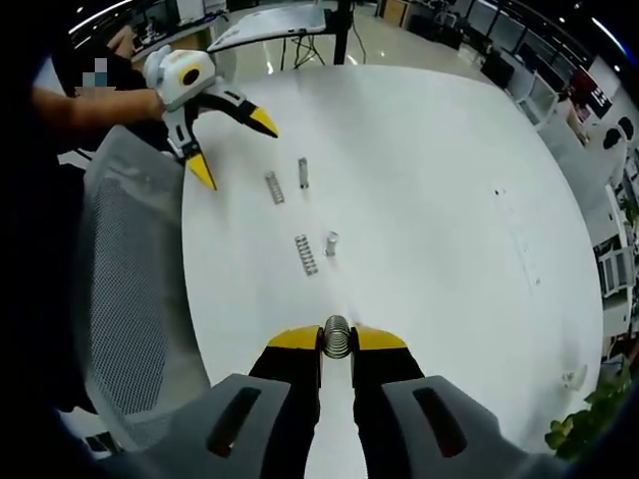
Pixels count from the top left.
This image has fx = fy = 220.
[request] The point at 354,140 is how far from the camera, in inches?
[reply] 13.9
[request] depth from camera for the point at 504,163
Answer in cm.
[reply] 36.4
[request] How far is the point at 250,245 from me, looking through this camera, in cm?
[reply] 28.3
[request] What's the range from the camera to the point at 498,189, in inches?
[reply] 13.1
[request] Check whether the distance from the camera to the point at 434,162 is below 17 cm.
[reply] no
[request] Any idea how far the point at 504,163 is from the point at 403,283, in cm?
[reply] 43.6
